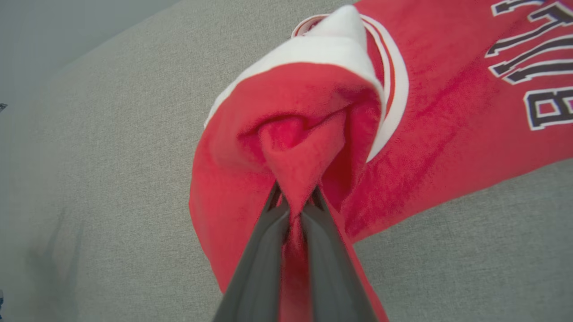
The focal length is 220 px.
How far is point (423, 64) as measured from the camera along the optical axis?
15.7cm

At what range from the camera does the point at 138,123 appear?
0.879 feet

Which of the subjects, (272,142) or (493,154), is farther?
(493,154)

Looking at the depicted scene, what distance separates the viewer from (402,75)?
159 millimetres

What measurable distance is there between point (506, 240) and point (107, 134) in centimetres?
42.1

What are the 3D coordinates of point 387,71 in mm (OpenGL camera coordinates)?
(73, 65, -159)

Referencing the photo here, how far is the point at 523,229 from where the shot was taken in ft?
0.48

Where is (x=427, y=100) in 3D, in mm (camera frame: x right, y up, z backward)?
(101, 43, -156)

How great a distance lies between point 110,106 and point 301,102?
32.5 cm

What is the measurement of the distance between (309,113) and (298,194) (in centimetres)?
3.3

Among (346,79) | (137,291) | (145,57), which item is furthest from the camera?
(145,57)

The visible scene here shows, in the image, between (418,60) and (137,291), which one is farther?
(137,291)

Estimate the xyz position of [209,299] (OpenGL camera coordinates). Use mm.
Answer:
(-74, -133, -208)

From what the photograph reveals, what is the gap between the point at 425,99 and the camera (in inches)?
6.17

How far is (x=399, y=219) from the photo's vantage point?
0.16m

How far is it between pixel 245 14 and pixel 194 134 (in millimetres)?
154

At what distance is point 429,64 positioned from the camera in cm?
15.6

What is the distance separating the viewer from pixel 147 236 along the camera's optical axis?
0.771ft

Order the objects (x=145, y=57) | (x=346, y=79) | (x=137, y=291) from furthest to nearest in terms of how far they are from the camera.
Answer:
(x=145, y=57) > (x=137, y=291) > (x=346, y=79)

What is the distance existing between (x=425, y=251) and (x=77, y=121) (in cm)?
46.0

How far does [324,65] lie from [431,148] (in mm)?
112

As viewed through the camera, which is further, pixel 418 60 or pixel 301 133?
pixel 418 60

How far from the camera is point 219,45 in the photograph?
0.25m
